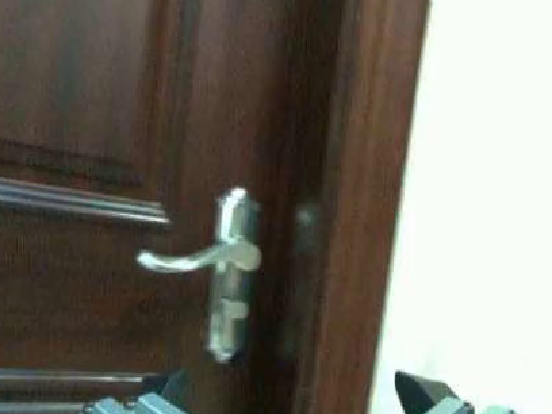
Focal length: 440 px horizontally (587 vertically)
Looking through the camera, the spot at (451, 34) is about 48.2 cm away.
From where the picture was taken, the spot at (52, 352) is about 47.7 cm away.
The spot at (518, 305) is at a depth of 54.5 cm.
